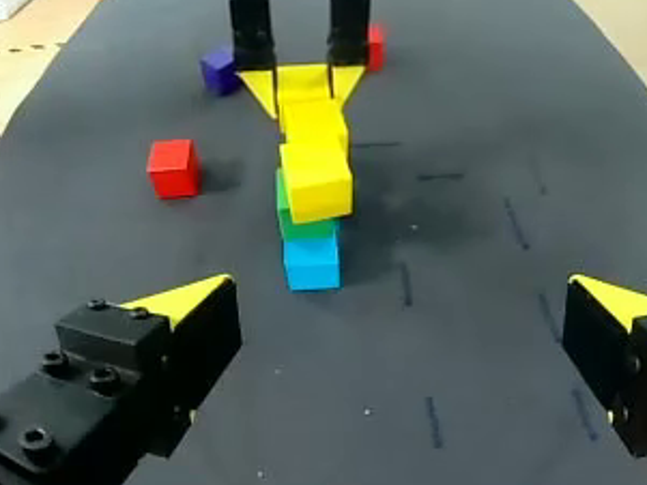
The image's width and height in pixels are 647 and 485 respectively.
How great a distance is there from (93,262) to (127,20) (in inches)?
14.10

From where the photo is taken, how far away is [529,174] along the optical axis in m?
0.318

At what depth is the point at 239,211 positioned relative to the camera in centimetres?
31.4

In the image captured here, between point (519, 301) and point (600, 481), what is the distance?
12.6cm

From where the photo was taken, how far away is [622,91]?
37.2 centimetres

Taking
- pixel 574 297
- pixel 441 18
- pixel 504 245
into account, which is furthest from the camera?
pixel 441 18

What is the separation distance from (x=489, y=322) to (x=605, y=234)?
0.115 metres

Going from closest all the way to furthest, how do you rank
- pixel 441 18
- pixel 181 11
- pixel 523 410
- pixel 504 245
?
pixel 523 410 → pixel 504 245 → pixel 441 18 → pixel 181 11

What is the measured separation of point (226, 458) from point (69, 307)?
142 mm

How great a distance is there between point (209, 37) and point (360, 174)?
262 millimetres

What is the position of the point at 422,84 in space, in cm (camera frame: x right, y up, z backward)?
(8.9, 14.3, -38.9)

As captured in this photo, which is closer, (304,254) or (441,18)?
(304,254)

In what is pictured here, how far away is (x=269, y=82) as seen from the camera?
0.781 feet

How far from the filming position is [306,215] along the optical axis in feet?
0.743

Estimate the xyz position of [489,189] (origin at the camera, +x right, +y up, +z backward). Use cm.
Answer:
(11.9, 3.6, -31.3)

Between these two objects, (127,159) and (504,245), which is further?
(127,159)

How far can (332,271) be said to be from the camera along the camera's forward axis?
0.262 metres

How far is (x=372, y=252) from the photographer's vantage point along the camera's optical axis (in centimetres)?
29.0

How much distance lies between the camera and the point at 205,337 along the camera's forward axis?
0.099 metres

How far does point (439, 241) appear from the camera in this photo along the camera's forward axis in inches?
11.50

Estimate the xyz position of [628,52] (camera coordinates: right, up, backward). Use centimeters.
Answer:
(144.8, 85.4, -166.9)

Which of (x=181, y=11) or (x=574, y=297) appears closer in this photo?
(x=574, y=297)

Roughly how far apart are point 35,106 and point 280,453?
40.6cm
